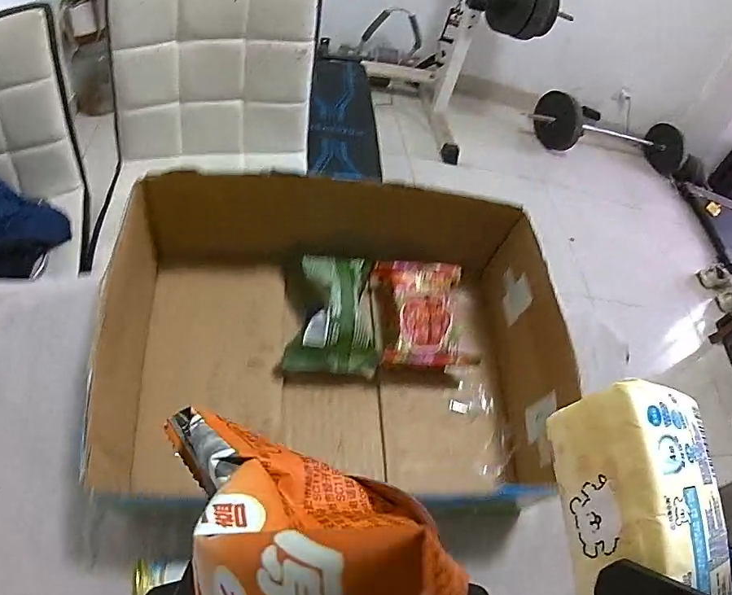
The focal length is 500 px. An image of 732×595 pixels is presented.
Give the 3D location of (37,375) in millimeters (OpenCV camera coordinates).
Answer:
(-283, 55, 361)

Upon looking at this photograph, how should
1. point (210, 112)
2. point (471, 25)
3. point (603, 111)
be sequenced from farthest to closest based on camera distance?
point (603, 111), point (471, 25), point (210, 112)

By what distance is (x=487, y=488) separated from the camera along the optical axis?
1.276 feet

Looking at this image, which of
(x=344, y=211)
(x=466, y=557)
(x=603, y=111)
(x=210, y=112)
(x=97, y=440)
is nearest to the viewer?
(x=97, y=440)

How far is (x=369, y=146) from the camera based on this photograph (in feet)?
5.01

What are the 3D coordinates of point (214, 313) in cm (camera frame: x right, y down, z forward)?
(-13.3, 1.2, 42.8)

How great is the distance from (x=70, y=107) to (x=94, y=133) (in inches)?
35.45

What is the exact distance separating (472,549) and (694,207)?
2677mm

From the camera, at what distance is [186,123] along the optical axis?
37.01 inches

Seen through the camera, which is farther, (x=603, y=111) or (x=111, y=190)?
(x=603, y=111)

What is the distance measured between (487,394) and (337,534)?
15.96 inches

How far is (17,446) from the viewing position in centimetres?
32.2

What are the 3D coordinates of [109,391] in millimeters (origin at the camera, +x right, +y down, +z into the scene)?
(-171, 57, 297)

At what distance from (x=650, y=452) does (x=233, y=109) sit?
0.98 m

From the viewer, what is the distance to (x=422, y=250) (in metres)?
0.46

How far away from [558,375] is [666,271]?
1913mm

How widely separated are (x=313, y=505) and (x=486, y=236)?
1.329 ft

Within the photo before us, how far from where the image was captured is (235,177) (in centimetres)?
38.3

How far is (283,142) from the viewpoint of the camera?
1.01m

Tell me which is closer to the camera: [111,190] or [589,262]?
[111,190]

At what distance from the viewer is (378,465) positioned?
1.260 ft

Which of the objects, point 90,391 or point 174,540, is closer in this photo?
point 90,391

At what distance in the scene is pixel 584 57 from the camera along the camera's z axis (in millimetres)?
2042
